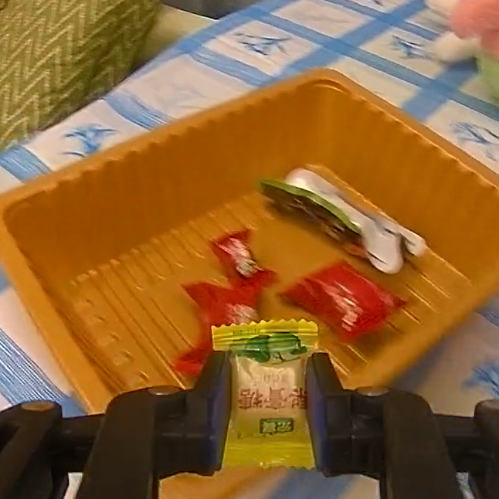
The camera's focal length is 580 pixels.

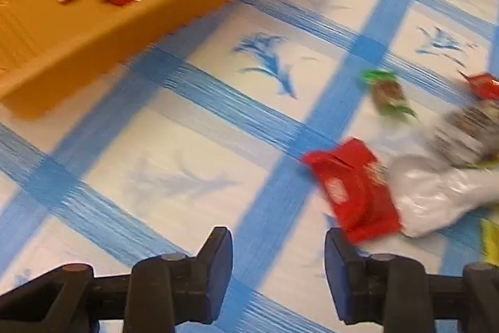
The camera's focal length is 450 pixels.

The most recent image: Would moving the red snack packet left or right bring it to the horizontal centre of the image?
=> Left.
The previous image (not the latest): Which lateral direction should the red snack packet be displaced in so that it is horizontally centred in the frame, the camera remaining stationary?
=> Left.
